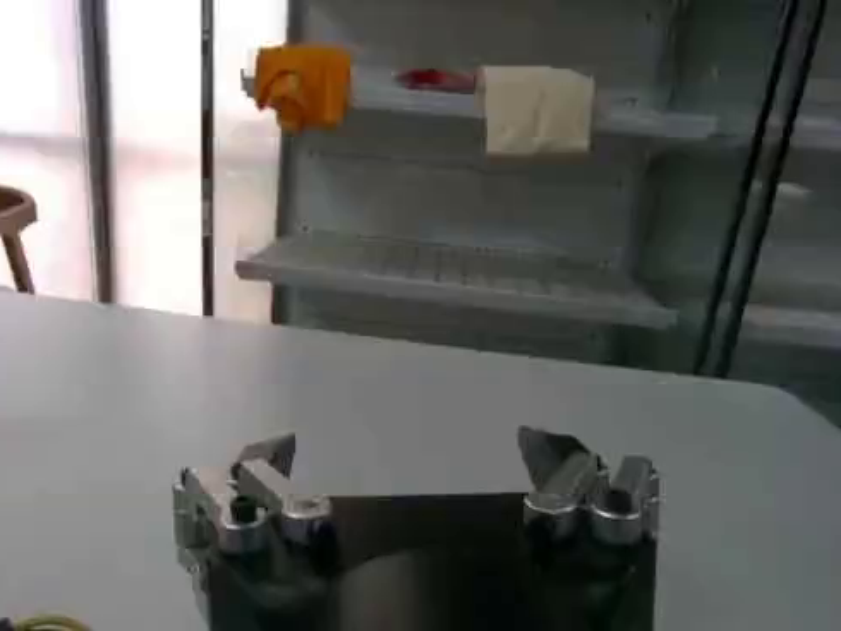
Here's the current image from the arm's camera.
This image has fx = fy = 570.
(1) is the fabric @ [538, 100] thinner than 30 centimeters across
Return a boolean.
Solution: true
